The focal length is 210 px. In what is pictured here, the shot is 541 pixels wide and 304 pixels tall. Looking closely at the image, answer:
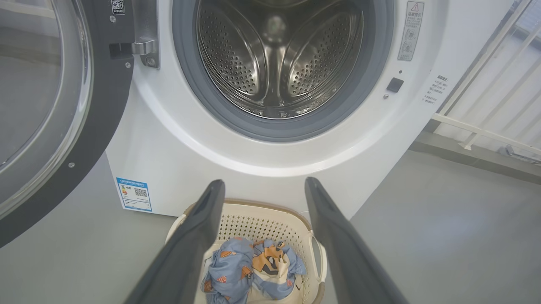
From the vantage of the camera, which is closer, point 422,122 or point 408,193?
point 422,122

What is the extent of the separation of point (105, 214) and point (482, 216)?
1.435 metres

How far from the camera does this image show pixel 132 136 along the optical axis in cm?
37.7

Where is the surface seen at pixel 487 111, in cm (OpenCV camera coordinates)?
(128.4, -21.7, 117.6)

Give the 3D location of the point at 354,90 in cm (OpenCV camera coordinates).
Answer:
(14.6, -9.8, 35.7)

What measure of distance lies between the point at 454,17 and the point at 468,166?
4.841 feet

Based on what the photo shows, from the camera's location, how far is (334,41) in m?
0.600

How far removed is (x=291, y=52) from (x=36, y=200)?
23.98 inches

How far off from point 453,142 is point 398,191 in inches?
33.02

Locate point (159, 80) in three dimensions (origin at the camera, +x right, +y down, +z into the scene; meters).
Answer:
(-0.177, -0.109, 0.336)

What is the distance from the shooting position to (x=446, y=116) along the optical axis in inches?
49.05

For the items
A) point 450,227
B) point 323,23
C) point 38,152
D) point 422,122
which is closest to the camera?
point 38,152

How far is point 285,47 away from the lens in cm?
59.9

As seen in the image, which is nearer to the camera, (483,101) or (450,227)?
(450,227)

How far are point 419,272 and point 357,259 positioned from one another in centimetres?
74.3

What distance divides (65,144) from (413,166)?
4.486ft

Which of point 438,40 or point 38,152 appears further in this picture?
point 438,40

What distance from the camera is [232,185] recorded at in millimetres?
460

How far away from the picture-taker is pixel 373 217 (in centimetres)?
73.4

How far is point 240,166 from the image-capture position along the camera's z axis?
438 millimetres

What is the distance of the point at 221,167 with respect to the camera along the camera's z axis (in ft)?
1.400

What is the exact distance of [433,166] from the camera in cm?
118.4

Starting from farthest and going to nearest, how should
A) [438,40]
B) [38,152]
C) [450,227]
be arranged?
[450,227]
[438,40]
[38,152]
